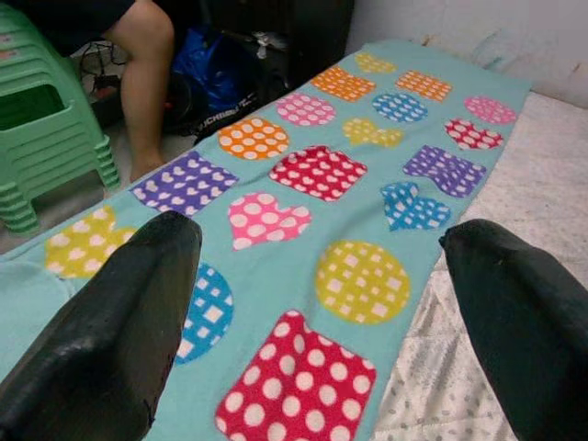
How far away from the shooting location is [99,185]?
1.145 metres

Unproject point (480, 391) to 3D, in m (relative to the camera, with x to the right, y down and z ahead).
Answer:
(0.209, 0.197, 0.422)

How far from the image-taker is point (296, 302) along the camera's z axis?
466mm

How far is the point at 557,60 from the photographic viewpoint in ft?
3.362

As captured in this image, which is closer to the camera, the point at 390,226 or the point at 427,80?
the point at 390,226

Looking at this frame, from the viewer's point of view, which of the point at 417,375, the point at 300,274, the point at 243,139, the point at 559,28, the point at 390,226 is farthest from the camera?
the point at 559,28

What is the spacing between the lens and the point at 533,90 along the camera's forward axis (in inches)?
42.56

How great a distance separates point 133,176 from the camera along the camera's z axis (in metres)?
1.123

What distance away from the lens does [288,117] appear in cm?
78.2

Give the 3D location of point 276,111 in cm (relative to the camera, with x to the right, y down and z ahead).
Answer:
(-3.9, -22.1, 78.9)

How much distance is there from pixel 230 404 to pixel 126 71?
0.872 m

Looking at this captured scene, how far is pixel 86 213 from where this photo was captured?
1.725ft

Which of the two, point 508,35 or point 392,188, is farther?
point 508,35

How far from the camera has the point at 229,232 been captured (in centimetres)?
53.7

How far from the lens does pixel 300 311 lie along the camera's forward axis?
1.500 ft

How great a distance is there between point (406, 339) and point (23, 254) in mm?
484

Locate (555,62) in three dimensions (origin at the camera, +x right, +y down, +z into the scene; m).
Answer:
(0.713, -0.423, 1.030)

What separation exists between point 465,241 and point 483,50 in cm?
124.1

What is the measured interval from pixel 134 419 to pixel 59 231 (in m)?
0.518

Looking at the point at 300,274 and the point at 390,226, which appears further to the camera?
the point at 390,226

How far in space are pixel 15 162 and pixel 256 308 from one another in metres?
0.794

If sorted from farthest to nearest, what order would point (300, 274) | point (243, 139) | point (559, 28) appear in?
point (559, 28) > point (243, 139) > point (300, 274)

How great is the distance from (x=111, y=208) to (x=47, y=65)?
564 millimetres
